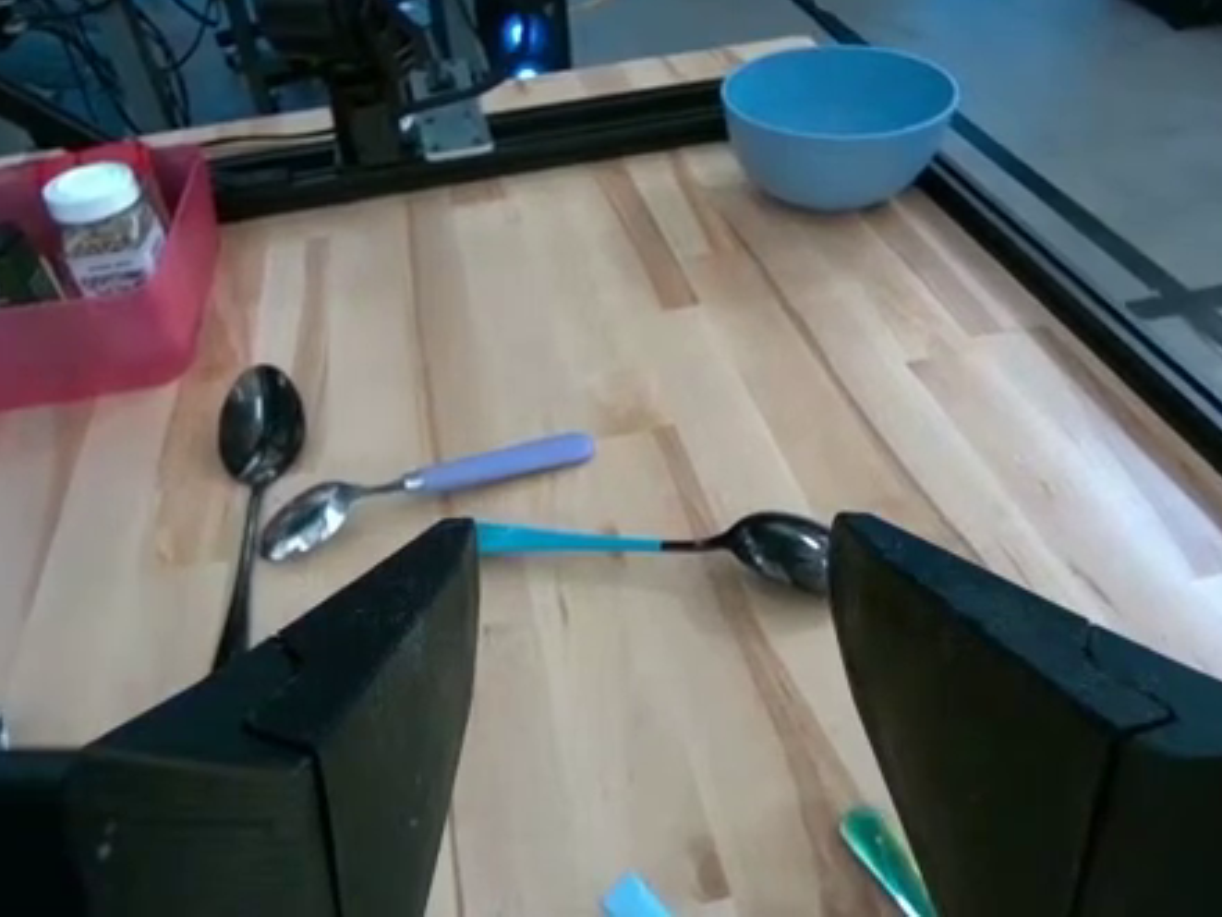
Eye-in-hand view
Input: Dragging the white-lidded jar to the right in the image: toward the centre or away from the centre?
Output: toward the centre
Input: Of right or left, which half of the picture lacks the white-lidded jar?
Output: right
